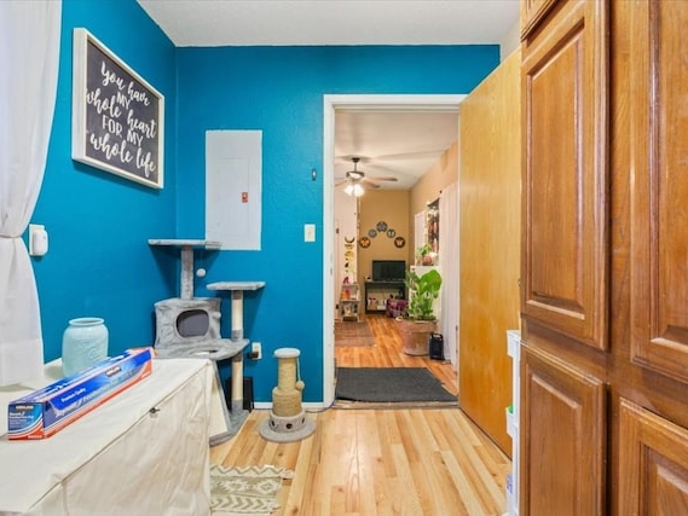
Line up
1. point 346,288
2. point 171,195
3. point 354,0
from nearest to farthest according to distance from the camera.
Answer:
1. point 354,0
2. point 171,195
3. point 346,288

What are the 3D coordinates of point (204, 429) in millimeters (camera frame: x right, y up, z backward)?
(-522, -644, -1313)

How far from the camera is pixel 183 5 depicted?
1.99m

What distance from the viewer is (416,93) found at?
243 cm

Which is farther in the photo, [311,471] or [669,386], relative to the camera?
[311,471]

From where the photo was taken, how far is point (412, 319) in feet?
13.2

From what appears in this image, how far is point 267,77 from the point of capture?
2.43 meters

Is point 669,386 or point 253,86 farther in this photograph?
point 253,86

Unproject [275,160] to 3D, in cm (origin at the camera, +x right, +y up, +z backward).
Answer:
(-48, 68, -244)

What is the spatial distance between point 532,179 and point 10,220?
1.55 m

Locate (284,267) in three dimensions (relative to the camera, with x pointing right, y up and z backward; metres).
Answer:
(-0.42, -0.07, -2.47)

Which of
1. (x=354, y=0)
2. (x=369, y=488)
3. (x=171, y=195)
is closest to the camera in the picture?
(x=369, y=488)

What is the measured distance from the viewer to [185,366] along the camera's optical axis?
1282mm

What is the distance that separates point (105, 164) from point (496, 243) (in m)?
2.03

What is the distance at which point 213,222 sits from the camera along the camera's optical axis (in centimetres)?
245

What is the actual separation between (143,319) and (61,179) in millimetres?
926

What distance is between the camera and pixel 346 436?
2.11 meters

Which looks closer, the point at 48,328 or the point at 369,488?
the point at 48,328

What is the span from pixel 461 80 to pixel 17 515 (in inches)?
111

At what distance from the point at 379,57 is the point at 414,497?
2.59 meters

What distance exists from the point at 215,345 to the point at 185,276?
1.62 ft

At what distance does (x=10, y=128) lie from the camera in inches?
41.1

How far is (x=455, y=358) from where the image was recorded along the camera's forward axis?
3.45m
